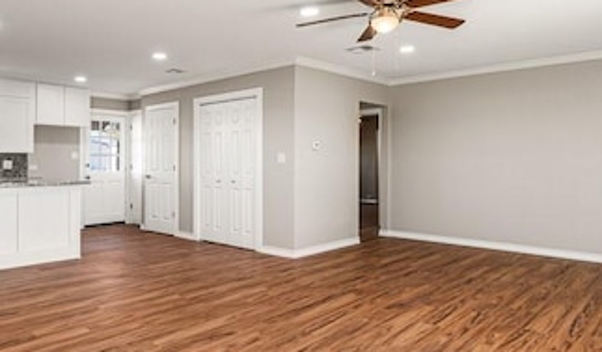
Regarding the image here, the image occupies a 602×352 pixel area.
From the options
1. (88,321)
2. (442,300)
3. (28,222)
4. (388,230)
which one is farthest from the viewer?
(388,230)

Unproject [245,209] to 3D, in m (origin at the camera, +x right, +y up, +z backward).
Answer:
(-0.78, -0.46, -6.88)

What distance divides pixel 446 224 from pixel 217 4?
478 centimetres

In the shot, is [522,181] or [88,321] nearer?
[88,321]

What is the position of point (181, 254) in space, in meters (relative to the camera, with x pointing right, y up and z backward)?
(-1.53, -1.00, -6.33)

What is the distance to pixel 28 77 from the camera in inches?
280

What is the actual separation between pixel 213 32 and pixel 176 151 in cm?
314

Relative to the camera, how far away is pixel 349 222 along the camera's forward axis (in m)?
7.31

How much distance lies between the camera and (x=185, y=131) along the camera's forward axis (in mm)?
7717

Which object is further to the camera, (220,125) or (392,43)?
(220,125)

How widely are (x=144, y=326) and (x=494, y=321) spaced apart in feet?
8.33

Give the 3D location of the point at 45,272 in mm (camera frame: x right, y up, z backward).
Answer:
(-2686, -1017, -5061)

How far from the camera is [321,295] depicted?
4.51m

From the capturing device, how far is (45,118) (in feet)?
24.6

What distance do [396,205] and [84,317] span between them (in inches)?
214

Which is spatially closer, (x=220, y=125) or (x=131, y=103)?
(x=220, y=125)

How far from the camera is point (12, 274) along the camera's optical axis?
4.93 metres

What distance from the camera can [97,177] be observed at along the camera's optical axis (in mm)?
8884

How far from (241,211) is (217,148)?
40.0 inches

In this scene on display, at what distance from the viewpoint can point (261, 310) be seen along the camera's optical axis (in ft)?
13.1

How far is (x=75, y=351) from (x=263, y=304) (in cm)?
162

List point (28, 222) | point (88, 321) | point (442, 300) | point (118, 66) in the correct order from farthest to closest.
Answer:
1. point (118, 66)
2. point (28, 222)
3. point (442, 300)
4. point (88, 321)

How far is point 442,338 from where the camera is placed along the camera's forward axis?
11.4 feet
